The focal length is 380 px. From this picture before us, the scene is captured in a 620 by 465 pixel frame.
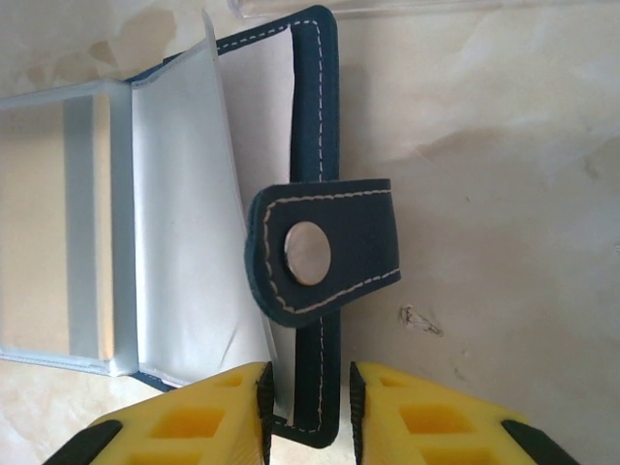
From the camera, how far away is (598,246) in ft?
0.277

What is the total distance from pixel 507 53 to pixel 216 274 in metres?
0.091

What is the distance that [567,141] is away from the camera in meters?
0.086

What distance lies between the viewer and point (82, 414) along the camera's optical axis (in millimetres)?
146

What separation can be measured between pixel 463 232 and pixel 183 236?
7.6 centimetres

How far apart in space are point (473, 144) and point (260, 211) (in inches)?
2.43

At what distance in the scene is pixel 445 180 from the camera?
0.316 feet

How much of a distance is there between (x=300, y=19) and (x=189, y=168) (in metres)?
0.047

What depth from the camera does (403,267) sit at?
101 mm

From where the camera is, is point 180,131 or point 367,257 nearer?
point 367,257

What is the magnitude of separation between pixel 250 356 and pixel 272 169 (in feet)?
0.156

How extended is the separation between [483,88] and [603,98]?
0.081 ft

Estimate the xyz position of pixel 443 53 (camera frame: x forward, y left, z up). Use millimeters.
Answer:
(96, -34, 46)

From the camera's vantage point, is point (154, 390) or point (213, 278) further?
point (154, 390)

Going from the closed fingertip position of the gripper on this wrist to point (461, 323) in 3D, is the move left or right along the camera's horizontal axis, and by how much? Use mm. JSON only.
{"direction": "right", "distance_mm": 37}

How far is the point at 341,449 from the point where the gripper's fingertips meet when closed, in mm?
30

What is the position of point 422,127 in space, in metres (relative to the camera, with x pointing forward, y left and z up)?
(0.098, -0.029, 0.028)

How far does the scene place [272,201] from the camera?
0.202ft

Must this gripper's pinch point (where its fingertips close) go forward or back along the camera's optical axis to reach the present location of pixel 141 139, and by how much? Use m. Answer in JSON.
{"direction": "forward", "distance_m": 0.025}

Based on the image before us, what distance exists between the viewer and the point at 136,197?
0.121m

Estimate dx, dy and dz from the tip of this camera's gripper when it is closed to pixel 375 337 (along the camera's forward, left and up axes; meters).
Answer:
(0.010, -0.017, 0.008)

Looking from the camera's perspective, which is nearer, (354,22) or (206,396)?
(206,396)

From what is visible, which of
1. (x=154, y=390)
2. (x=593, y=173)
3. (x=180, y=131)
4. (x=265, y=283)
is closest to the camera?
(x=265, y=283)

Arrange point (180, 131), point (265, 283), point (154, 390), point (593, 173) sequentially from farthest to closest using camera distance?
point (154, 390), point (180, 131), point (593, 173), point (265, 283)

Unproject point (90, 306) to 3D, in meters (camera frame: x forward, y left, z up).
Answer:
(0.123, 0.072, -0.023)

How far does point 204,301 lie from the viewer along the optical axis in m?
0.105

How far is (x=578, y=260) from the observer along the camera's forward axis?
8.6 centimetres
